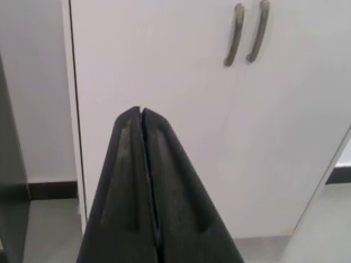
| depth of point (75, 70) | 49.4cm |
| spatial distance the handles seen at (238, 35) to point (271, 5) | 5.4cm |
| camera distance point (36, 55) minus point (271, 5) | 24.2cm |
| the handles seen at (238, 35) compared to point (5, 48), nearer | the handles seen at (238, 35) |
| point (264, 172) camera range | 71.1cm |
